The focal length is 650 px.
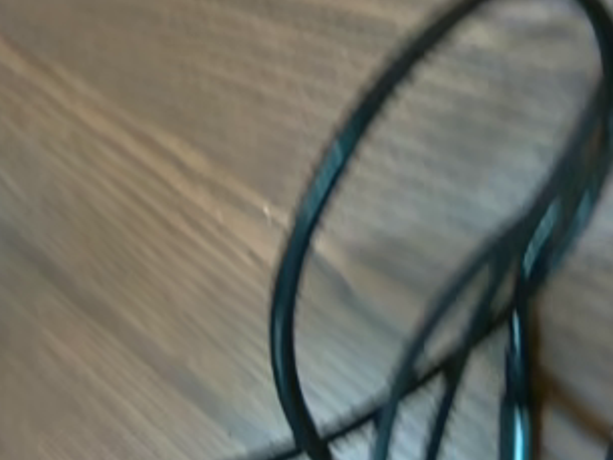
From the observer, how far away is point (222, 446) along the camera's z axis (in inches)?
9.42

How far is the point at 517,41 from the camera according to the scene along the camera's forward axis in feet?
0.613

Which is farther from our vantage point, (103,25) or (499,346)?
(103,25)

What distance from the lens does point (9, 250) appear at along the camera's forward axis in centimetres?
27.9

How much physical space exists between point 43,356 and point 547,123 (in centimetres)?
21.8

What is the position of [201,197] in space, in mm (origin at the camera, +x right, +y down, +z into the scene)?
(-38, -12, 236)

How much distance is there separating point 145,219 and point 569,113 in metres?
0.152

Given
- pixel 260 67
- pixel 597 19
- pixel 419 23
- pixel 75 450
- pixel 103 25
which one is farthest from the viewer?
pixel 75 450

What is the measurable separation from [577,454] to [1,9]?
275 millimetres

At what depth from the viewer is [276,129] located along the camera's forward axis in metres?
0.221

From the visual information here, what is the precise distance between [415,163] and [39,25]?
169 mm

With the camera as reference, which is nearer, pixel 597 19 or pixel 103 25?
pixel 597 19

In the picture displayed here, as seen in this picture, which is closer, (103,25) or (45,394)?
(103,25)

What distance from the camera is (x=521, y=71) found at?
7.37 inches

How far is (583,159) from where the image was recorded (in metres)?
0.182

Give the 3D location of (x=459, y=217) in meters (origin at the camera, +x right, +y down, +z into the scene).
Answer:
(0.046, -0.004, 0.198)

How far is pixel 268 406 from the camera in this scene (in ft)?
0.756

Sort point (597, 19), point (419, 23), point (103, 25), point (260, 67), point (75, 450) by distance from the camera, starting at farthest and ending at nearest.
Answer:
point (75, 450), point (103, 25), point (260, 67), point (419, 23), point (597, 19)

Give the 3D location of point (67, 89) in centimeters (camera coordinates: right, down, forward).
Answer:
(-9.7, -5.7, 25.9)

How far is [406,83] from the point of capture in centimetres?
20.1

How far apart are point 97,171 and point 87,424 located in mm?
104

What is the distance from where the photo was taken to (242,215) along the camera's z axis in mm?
229
